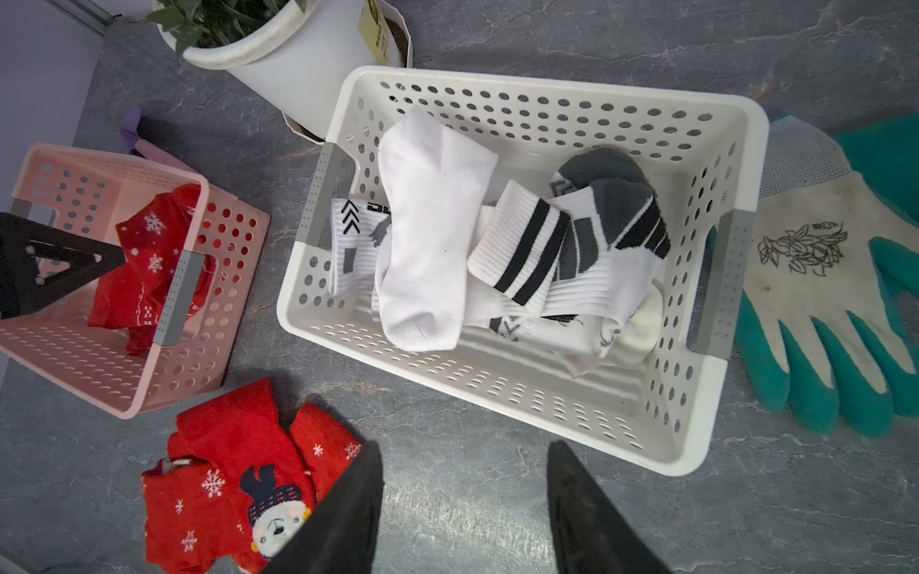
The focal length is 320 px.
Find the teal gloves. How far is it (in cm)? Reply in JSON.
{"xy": [820, 278], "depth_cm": 21.4}
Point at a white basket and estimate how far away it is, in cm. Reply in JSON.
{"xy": [547, 413], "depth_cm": 20.3}
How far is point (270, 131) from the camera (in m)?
0.39
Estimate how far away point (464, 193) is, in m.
0.24
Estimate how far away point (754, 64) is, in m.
0.27
